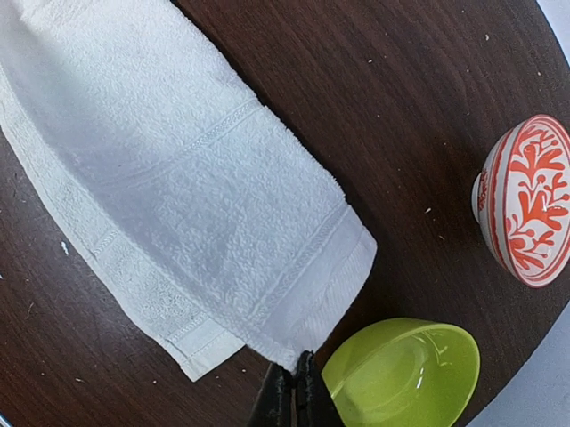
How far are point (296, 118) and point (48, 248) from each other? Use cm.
~17.0cm
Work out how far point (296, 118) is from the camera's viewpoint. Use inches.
~6.6in
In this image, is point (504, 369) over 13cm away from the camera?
Yes
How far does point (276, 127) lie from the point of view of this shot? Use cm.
~16.3cm
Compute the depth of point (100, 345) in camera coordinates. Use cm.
~15.2cm
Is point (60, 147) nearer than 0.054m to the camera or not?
No
